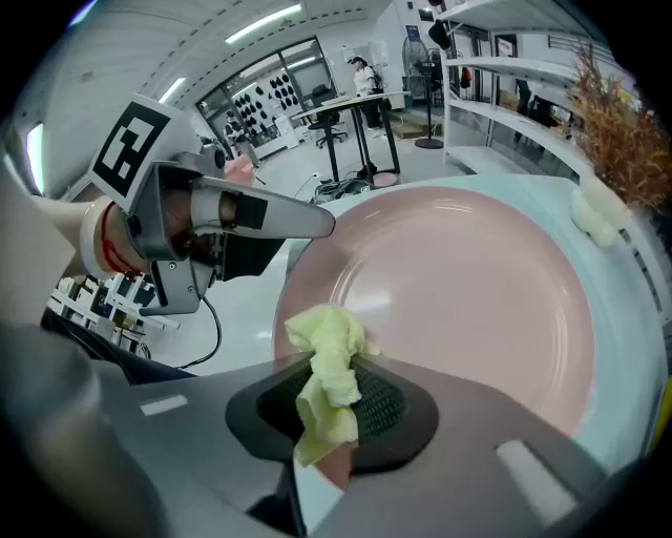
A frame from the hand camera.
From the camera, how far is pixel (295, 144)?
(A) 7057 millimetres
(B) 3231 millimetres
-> (B)
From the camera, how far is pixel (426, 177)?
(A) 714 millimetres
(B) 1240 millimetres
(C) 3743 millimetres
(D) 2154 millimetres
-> (B)
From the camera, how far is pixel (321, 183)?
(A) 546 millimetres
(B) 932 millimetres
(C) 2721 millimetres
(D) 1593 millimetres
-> (D)
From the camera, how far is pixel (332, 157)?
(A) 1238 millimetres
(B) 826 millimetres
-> (A)
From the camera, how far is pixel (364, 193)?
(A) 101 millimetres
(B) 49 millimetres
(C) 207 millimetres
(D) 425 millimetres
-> (C)
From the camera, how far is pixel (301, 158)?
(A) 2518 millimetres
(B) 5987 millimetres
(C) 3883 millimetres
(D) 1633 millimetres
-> (A)
